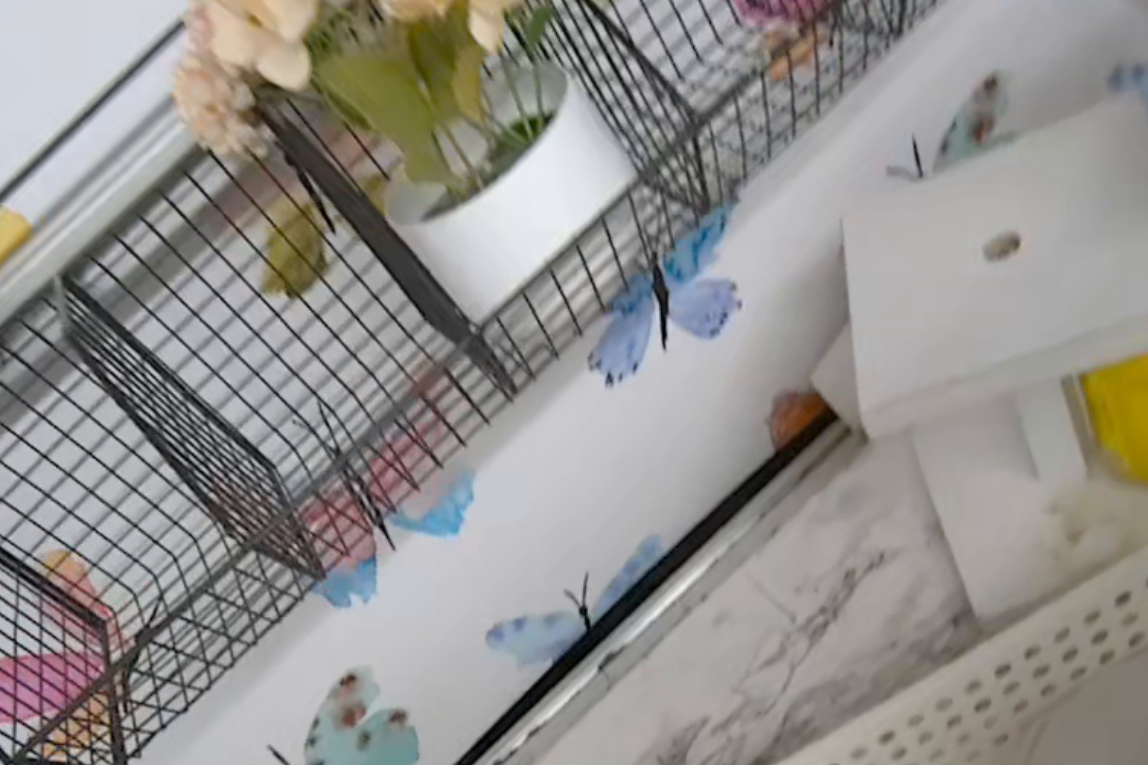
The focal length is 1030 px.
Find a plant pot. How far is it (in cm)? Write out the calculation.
Position in the image: (491, 236)
Endpoints: (425, 264), (600, 116)
Apparent span = sqrt((600 - 425)^2 + (264 - 116)^2) = 229 px
Physical span: about 8.3 cm
Distance from the camera = focal length * physical span / apparent span = 1030 * 8.3 / 229 = 37.3 cm
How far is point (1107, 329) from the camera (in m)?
0.418
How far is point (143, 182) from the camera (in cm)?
44.1
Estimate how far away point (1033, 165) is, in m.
0.497
